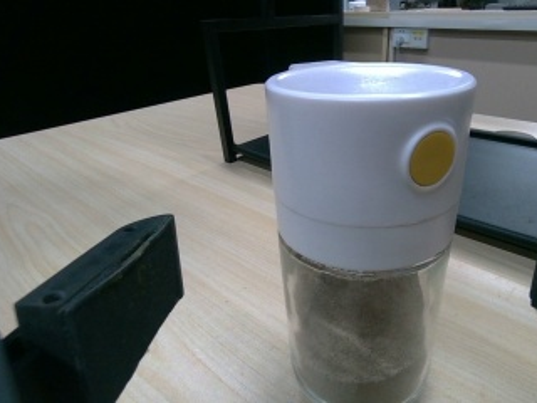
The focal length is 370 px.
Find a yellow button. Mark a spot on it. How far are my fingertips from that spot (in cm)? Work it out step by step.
Where the fingertips would meet: pixel (348, 222), depth ≈ 11.2 cm
Yellow button: pixel (432, 157), depth ≈ 9.7 cm
Ahead = object depth - fingertip depth = 9.7 - 11.2 = -1.5 cm
Right of the fingertips ≈ 2.1 cm
Down from the fingertips ≈ -1.8 cm
Total distance = sqrt(ahead^2 + right^2 + down^2) = sqrt((-1.5)^2 + 2.1^2 + (-1.8)^2) = 3.1 cm
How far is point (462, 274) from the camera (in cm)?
23.6
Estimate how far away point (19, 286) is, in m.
0.233
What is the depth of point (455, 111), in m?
0.096
